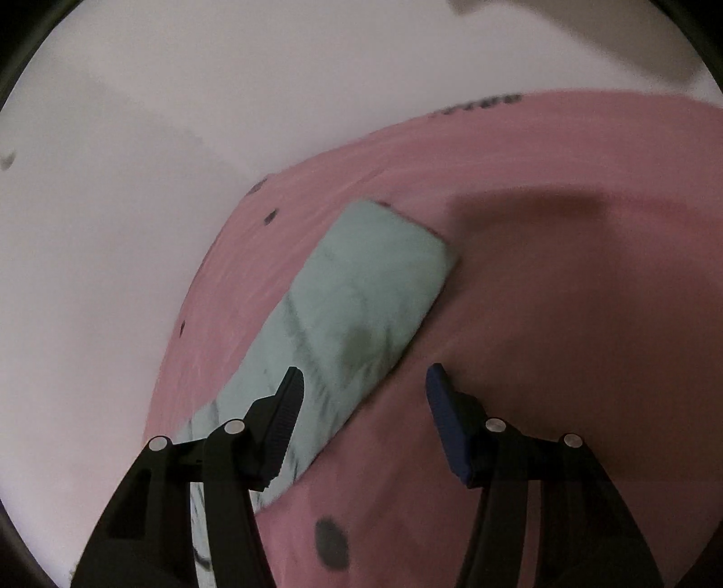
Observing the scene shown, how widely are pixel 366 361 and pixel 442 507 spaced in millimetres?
92

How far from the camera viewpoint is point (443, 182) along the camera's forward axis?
18.9 cm

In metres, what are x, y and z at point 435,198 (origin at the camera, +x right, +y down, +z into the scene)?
(0.051, -0.075, 0.185)

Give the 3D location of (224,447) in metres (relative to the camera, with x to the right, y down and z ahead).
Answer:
(-0.040, 0.041, 0.065)

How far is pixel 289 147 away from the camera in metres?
0.487

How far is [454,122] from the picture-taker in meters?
0.229

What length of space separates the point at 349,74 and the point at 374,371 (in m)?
0.357

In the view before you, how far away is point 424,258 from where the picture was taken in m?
0.165

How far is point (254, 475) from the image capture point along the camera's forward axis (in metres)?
0.061

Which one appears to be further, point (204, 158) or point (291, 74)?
point (204, 158)

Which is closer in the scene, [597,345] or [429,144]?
[597,345]

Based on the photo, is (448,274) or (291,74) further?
(291,74)

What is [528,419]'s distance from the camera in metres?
0.092

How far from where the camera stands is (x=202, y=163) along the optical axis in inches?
23.13

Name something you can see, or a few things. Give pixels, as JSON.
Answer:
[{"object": "white wall", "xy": [136, 181]}]

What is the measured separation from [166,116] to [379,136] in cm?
61.6

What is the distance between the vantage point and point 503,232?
13.9 cm

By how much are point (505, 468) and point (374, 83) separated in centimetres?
39.2
